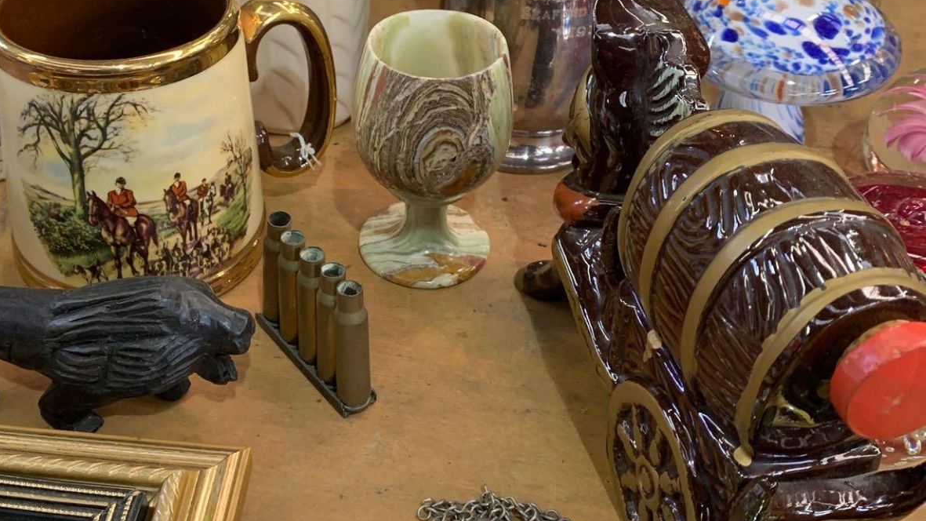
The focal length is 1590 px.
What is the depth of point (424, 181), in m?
0.50
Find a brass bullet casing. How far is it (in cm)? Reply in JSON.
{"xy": [351, 344], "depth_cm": 46.4}
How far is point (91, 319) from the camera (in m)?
0.44
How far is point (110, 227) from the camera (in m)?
0.48
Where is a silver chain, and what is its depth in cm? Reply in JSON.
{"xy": [493, 515], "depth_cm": 44.5}
